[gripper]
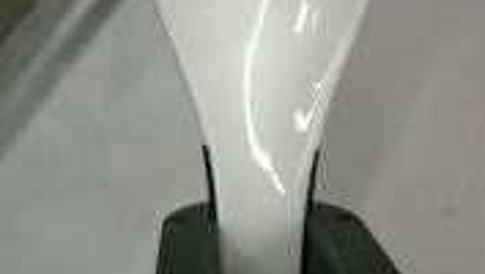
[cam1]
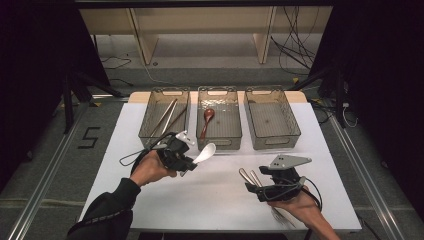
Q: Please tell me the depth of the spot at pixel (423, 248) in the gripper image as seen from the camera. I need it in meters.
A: Approx. 0.195 m.
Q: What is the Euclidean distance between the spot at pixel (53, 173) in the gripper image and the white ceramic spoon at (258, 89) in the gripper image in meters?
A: Approx. 0.123 m.
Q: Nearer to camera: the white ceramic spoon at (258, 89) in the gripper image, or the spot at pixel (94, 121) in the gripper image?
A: The white ceramic spoon at (258, 89) in the gripper image.
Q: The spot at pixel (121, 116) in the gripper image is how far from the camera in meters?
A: Approx. 0.197 m.
